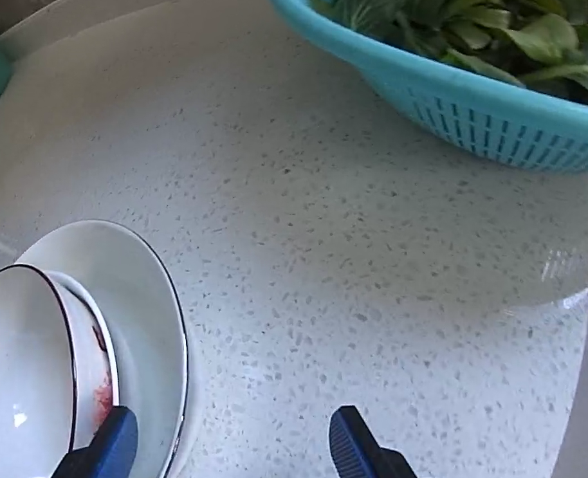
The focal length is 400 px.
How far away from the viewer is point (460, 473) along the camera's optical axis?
11.8 cm

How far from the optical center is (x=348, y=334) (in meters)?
0.15

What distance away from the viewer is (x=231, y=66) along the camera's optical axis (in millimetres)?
245

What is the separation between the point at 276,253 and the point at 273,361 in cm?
4.8

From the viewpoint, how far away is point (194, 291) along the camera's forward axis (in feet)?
0.60

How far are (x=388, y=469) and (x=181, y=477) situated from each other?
109mm

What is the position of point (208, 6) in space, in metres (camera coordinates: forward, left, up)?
(0.295, 0.063, 0.205)

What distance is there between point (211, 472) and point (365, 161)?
156 millimetres

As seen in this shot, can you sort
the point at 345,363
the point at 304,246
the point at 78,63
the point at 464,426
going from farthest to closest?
the point at 78,63
the point at 304,246
the point at 345,363
the point at 464,426

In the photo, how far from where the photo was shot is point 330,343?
0.15m

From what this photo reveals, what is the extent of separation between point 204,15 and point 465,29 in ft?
0.78

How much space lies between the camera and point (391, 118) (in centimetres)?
19.2

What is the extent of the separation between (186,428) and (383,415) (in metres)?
0.09

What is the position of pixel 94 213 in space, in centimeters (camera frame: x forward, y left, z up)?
(22.8, 12.5, 2.0)

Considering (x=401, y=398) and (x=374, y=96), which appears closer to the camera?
(x=401, y=398)

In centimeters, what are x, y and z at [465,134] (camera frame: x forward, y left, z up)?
(13.5, -6.5, 4.1)

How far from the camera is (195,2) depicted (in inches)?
12.08

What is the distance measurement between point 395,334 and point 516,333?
1.98 inches

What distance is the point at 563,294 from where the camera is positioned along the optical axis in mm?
135

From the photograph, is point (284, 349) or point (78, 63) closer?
point (284, 349)

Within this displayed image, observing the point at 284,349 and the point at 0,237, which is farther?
the point at 0,237

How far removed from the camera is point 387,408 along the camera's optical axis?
0.14 metres

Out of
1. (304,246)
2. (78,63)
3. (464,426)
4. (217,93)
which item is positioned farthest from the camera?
(78,63)
